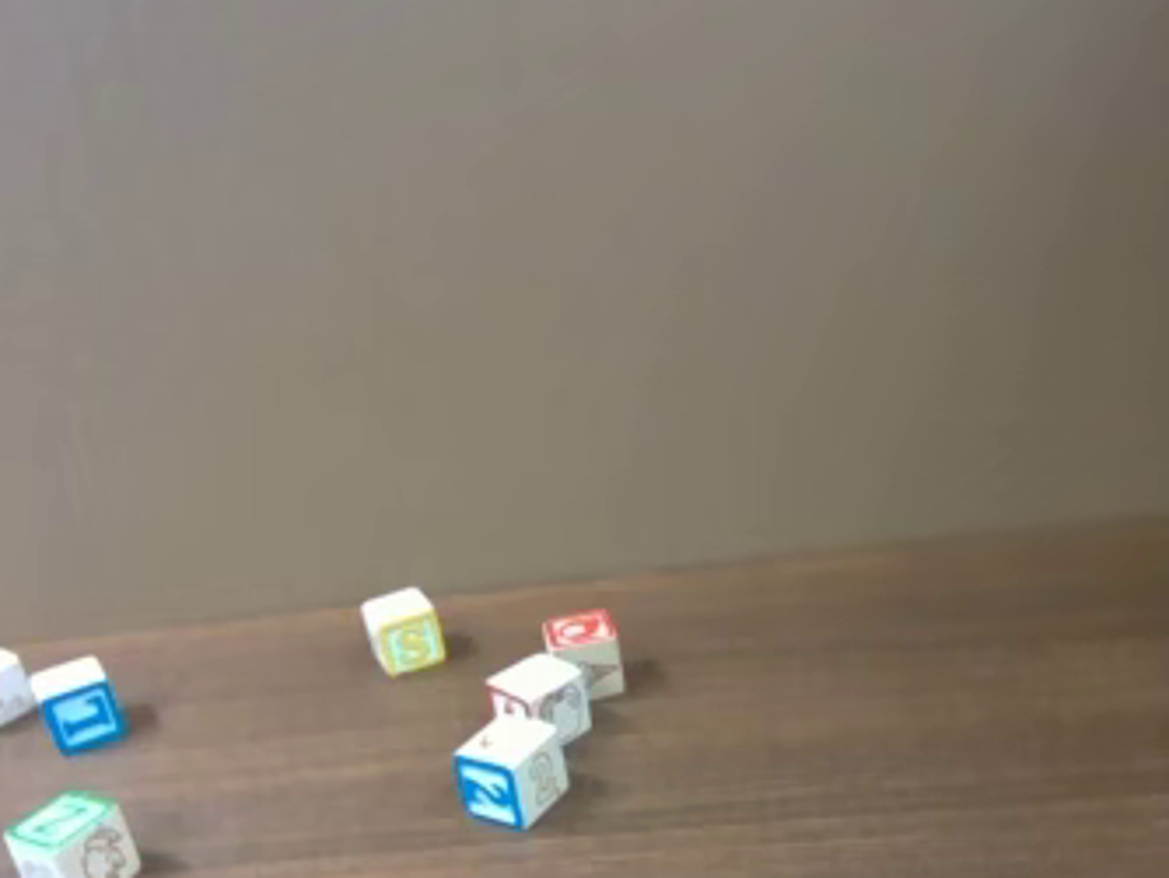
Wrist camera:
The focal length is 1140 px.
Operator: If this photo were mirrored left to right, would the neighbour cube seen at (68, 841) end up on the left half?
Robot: no
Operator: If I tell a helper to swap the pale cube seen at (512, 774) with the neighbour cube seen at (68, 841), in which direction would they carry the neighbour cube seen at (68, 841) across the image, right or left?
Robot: right
